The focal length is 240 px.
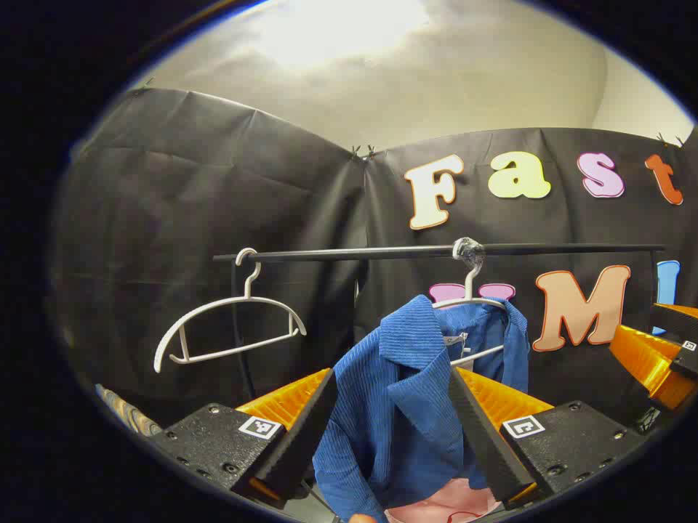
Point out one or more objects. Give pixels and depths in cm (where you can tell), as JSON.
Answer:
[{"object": "bare white hanger", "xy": [227, 327]}, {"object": "blue jacket", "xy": [401, 407], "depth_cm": 17.8}, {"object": "plain pale ceiling", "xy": [438, 80]}]

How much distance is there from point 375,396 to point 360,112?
1.57 metres

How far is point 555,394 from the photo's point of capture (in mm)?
404

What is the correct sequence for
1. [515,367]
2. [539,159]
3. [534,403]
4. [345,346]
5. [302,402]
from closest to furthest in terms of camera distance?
[534,403] → [302,402] → [515,367] → [539,159] → [345,346]

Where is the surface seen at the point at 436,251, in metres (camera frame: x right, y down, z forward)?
(0.116, -0.015, 0.293)

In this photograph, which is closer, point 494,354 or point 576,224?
point 494,354

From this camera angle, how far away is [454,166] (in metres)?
0.80

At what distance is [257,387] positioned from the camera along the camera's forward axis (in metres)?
0.59

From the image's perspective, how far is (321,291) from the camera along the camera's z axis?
0.87 meters

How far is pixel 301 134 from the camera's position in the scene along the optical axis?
2.774ft

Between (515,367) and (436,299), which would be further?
(436,299)

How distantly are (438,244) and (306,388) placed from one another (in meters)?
0.81

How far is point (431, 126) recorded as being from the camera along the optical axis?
3.182ft

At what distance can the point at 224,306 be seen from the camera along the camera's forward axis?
0.57m

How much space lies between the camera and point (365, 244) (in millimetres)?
1076

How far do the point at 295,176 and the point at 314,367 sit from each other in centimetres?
80.6

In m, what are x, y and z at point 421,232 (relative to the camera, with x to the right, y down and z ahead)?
(0.284, -0.135, 0.882)

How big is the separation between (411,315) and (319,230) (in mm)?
720
